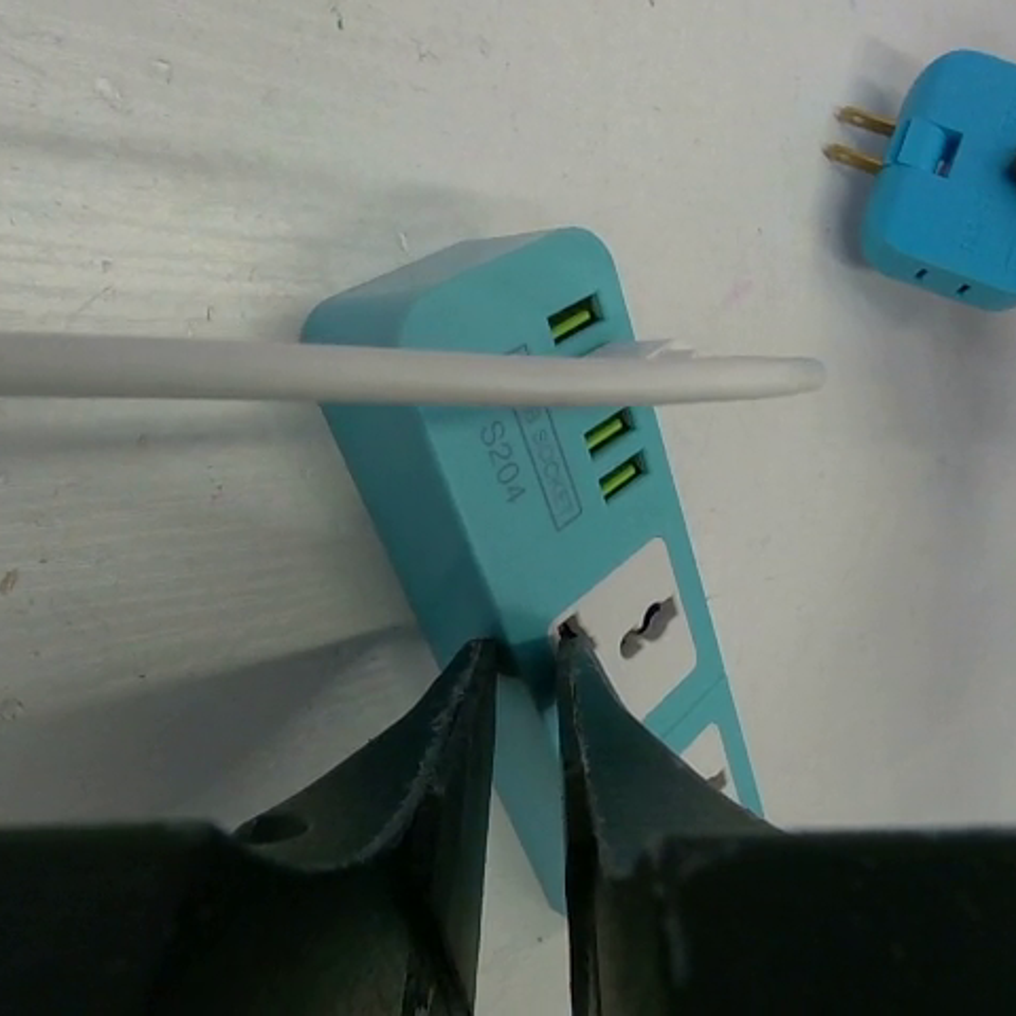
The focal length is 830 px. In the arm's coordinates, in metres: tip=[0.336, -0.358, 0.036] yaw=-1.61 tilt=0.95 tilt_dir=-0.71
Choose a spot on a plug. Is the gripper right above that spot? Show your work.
Plug: pixel (953, 227)
Where the gripper would land: (529, 651)
Gap right in the picture ≈ 0.155 m
Gap up in the picture ≈ 0.094 m
Picture right, in the arm's axes = (cos(yaw), sin(yaw)) = (cos(-1.61), sin(-1.61)) = (-0.039, -0.999)
Picture up, in the arm's axes = (-sin(yaw), cos(yaw)) = (0.999, -0.039)
Move = gap right · picture right + gap up · picture up = 0.155 · (-0.039, -0.999) + 0.094 · (0.999, -0.039) = (0.088, -0.159) m
Goal = tip + move = (0.336, -0.358) + (0.088, -0.159) = (0.424, -0.517) m
Length of the move = √(0.088² + (-0.159)²) = 0.182 m
Lined up (within 0.02 m)? 0.182 ≥ 0.02, so no
